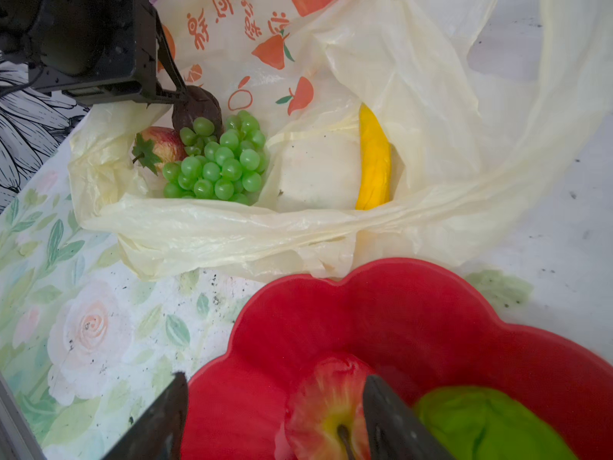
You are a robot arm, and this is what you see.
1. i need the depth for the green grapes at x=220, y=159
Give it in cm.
Estimated at 23.8 cm.
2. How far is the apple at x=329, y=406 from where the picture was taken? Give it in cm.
It's 12.9 cm away.
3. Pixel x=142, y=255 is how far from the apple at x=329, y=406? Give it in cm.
About 16.0 cm, straight-line.
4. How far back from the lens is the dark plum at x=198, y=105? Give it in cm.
Approximately 27.4 cm.
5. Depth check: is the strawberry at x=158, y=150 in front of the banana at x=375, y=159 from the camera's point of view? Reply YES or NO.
NO
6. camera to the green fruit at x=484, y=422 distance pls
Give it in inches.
4.8 in.
